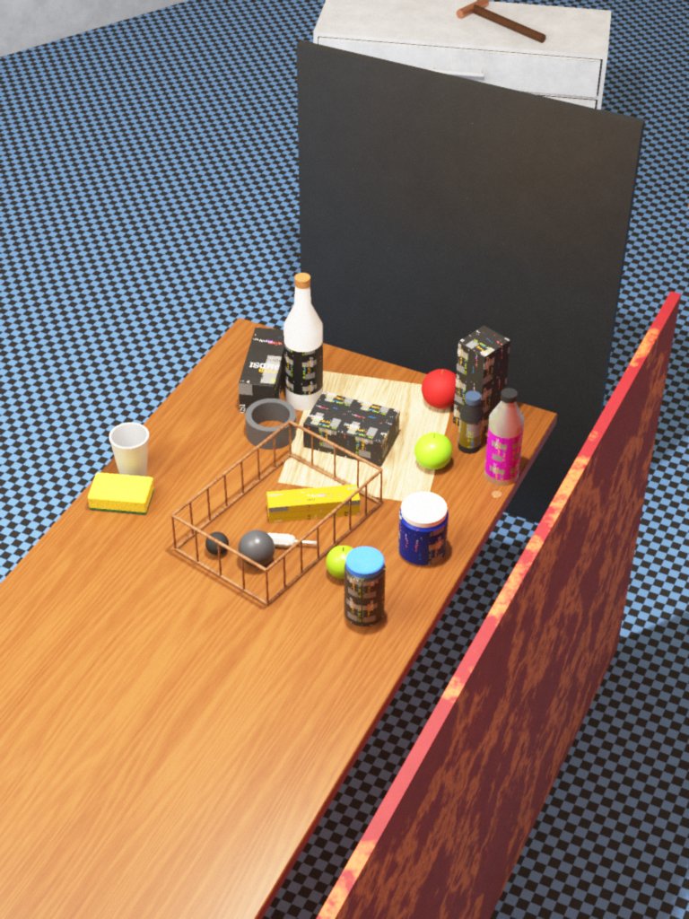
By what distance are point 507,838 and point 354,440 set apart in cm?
80.2

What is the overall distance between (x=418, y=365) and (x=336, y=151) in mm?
562

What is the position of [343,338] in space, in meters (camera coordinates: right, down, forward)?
(-0.003, -0.288, 3.739)

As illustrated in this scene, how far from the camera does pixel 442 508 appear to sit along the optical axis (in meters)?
2.797

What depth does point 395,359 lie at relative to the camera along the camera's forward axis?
370.5cm

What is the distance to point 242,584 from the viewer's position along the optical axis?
9.129ft

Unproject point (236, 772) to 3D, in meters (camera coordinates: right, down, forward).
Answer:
(-0.173, 0.499, 2.501)

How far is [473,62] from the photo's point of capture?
14.303 ft

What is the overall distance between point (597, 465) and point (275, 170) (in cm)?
267.8

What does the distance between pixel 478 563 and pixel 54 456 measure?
1125 millimetres

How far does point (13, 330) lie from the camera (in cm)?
439.5

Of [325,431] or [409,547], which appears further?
[325,431]

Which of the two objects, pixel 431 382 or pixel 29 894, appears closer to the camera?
pixel 29 894

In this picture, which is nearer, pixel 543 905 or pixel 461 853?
pixel 461 853

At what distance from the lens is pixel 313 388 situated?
3.137 meters

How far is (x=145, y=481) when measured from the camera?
2.960 m

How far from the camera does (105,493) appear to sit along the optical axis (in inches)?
115.56

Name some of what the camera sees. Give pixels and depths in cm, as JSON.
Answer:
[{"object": "jar", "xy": [422, 529], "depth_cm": 278.1}, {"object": "bottle", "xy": [504, 441], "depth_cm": 292.8}]
